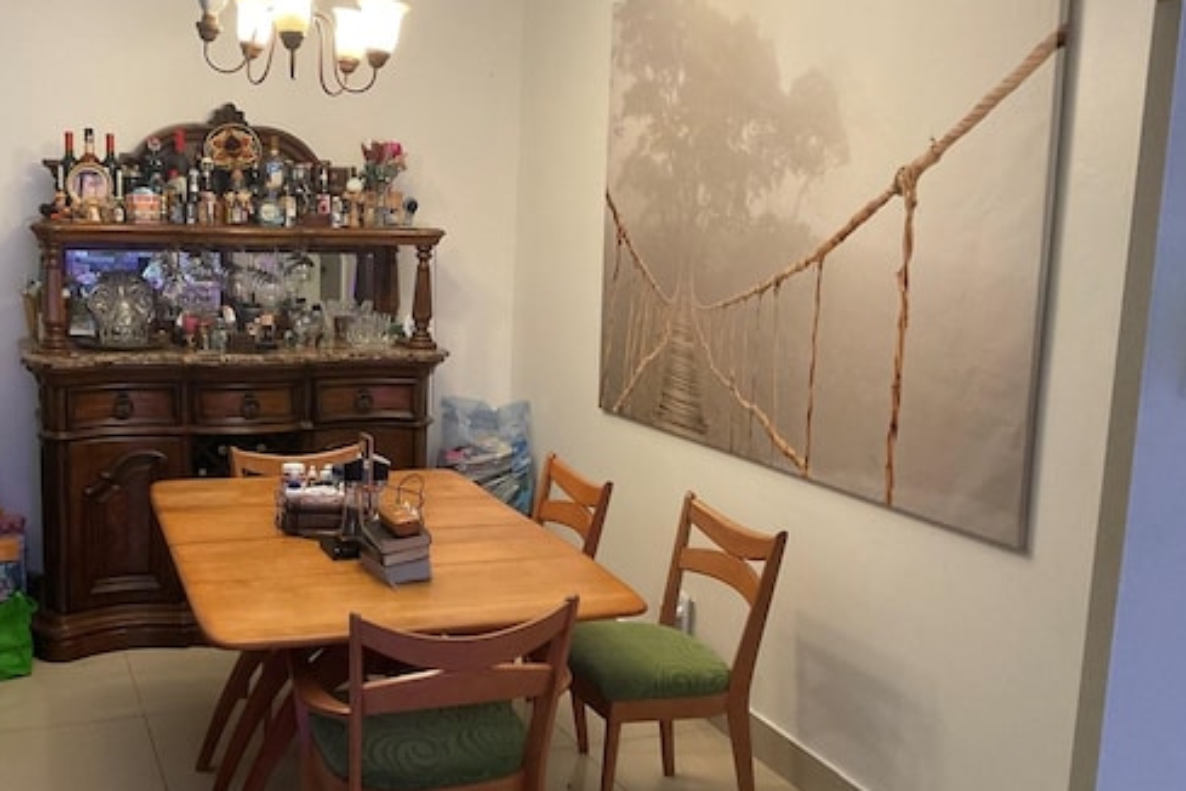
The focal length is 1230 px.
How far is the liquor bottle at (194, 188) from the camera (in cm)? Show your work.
Edge pixels: (194, 161), (193, 223)
Real span ≈ 21.9 cm
Apparent span = √((194 − 193)² + (223 − 161)²) = 62 px
Depth = focal length × real span ÷ apparent span = 1230 × 21.9 ÷ 62 = 434.5 cm
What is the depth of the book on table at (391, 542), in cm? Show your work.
Edge pixels: (362, 535), (430, 548)
Real span ≈ 15.0 cm
Apparent span = √((430 − 362)² + (548 − 535)²) = 69 px
Depth = focal length × real span ÷ apparent span = 1230 × 15.0 ÷ 69 = 267.4 cm
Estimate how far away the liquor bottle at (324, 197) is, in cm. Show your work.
Edge pixels: (322, 161), (324, 225)
Real span ≈ 23.3 cm
Apparent span = √((324 − 322)² + (225 − 161)²) = 64 px
Depth = focal length × real span ÷ apparent span = 1230 × 23.3 ÷ 64 = 447.8 cm
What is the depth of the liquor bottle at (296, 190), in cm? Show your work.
Edge pixels: (297, 163), (295, 225)
Real span ≈ 22.7 cm
Apparent span = √((297 − 295)² + (225 − 163)²) = 62 px
Depth = focal length × real span ÷ apparent span = 1230 × 22.7 ÷ 62 = 450.3 cm
